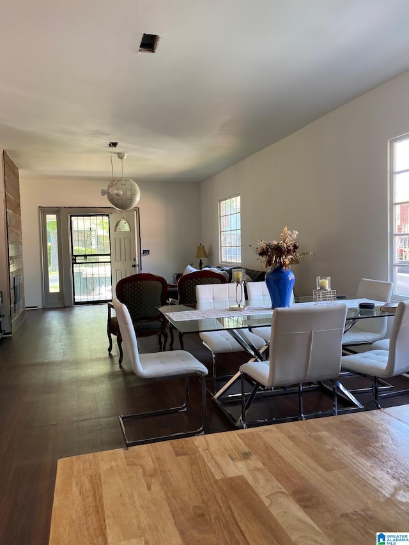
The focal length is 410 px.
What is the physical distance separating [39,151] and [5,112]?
1.87 m

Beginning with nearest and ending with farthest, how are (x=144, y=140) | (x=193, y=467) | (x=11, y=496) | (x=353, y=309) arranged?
(x=193, y=467) < (x=11, y=496) < (x=353, y=309) < (x=144, y=140)

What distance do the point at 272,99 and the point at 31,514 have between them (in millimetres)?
4211

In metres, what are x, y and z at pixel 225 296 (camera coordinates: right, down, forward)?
(0.20, 0.24, 3.99)

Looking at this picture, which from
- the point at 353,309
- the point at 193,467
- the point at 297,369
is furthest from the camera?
the point at 353,309

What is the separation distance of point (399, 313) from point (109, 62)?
2.99 m

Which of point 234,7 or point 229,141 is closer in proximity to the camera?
point 234,7

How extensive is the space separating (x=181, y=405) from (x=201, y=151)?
4.69m

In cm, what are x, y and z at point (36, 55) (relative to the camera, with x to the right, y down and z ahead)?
(-136, -175, 331)

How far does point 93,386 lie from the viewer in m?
3.83

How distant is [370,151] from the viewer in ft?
14.2

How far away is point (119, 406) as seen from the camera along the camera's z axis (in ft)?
10.8

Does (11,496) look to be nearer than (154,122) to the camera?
Yes

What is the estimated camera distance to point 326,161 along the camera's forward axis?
5086 mm

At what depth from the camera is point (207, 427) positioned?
9.31 feet

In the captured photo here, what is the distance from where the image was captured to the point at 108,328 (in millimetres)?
5086

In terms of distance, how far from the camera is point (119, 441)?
2680mm

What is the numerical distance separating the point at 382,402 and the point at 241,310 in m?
1.32

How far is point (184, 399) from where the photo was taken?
11.3 ft

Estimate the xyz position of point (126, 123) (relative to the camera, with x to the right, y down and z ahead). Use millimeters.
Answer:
(-967, -1855, 5113)

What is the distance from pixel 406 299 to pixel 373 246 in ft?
2.23

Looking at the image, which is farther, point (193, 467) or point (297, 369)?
point (297, 369)

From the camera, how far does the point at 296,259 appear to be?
139 inches
